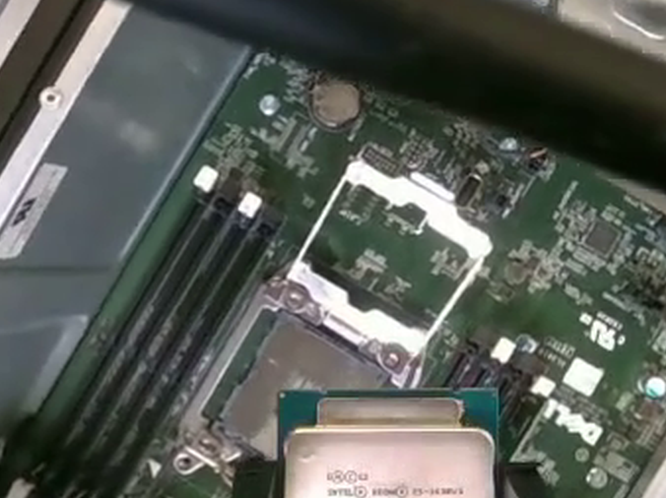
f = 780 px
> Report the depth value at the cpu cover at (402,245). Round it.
32 centimeters.
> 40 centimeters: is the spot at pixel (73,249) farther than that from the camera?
No.
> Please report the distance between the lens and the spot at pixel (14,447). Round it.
32 centimeters.
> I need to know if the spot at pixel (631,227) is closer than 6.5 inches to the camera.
No.
